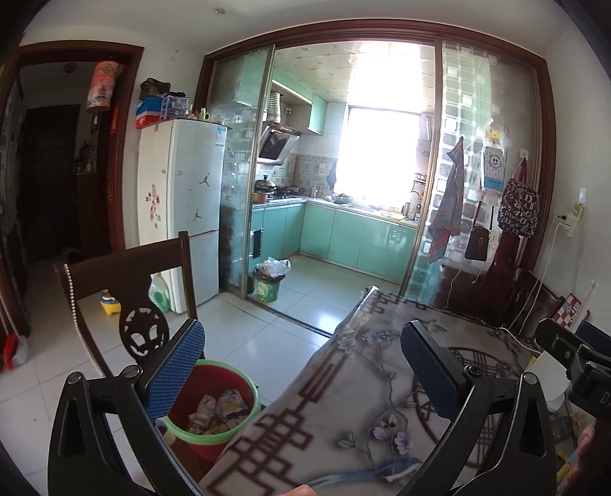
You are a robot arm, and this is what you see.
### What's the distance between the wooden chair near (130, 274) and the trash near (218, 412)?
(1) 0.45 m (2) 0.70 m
1

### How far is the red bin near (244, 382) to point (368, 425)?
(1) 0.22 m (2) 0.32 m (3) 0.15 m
2

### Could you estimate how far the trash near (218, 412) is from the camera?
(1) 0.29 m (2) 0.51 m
2

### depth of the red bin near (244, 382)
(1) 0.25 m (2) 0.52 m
2

